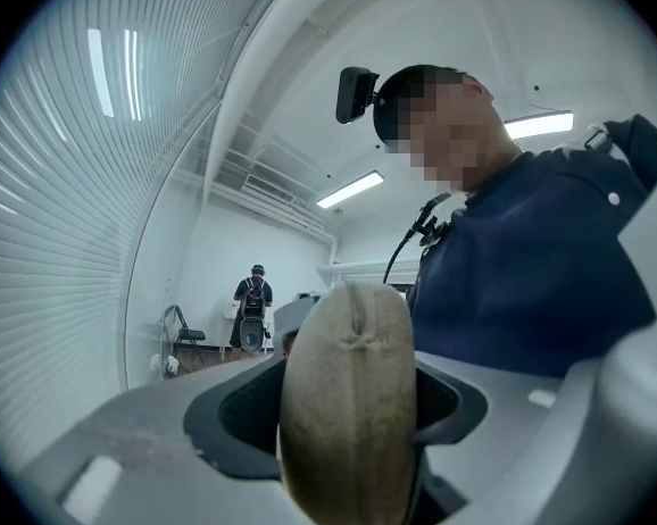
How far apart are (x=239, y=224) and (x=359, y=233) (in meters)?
2.518

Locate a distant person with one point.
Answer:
[250,303]

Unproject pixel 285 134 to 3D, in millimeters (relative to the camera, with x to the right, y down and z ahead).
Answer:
(-617, -1835, 2128)

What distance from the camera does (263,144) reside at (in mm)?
2245

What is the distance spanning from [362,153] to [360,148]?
0.109 meters

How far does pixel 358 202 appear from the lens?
11.564ft

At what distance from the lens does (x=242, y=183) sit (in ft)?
9.278

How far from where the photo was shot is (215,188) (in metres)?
2.389

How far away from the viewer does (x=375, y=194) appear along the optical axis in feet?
10.460

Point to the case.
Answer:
(349, 415)

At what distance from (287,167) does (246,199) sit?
0.908 metres

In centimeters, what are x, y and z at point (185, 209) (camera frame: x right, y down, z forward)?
(-136.3, -51.3, 135.6)

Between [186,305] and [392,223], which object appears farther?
[392,223]

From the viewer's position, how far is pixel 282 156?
2.555 meters

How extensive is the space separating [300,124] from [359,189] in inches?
47.26

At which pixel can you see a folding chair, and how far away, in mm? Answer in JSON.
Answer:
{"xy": [196, 334], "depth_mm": 1992}

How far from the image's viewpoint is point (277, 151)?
2.458 m

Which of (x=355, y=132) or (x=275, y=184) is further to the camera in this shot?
(x=275, y=184)

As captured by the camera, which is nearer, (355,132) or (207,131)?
(207,131)

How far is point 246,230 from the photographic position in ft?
10.034
